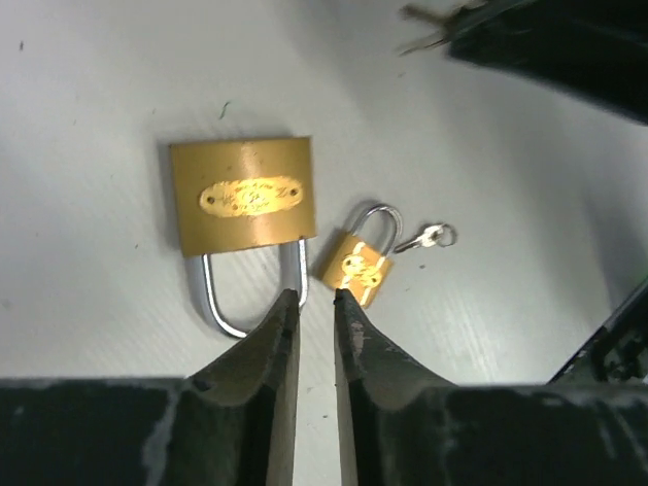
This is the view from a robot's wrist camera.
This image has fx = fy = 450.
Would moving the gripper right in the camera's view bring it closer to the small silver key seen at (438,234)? Yes.
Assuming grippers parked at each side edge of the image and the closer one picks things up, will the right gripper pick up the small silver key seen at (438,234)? Yes.
